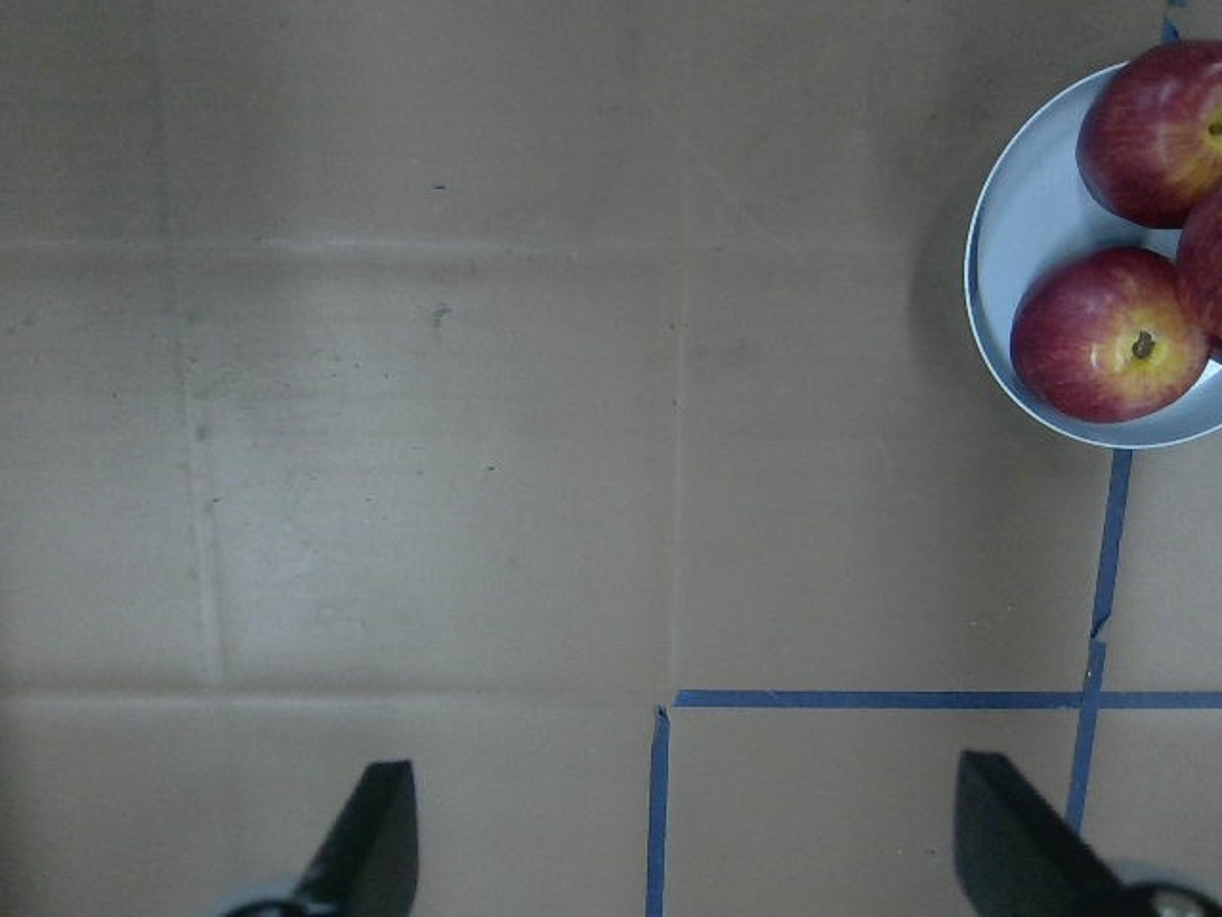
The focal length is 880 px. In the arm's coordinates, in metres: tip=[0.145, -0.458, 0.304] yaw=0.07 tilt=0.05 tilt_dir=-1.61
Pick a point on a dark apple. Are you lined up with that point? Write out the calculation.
Dark apple: at (1104, 344)
Going straight down, the gripper lands at: (643, 487)
Error right in the picture ≈ 0.198 m
Error up in the picture ≈ 0.071 m
Picture right, in the arm's axes = (cos(yaw), sin(yaw)) = (cos(0.07), sin(0.07)) = (0.998, 0.070)
Picture up, in the arm's axes = (-sin(yaw), cos(yaw)) = (-0.070, 0.998)
Move = error right · picture right + error up · picture up = 0.198 · (0.998, 0.070) + 0.071 · (-0.070, 0.998) = (0.193, 0.085) m
Goal = tip + move = (0.145, -0.458) + (0.193, 0.085) = (0.338, -0.373) m
Length of the move = √(0.193² + 0.085²) = 0.211 m
Lined up (within 0.02 m)? 0.211 ≥ 0.02, so no
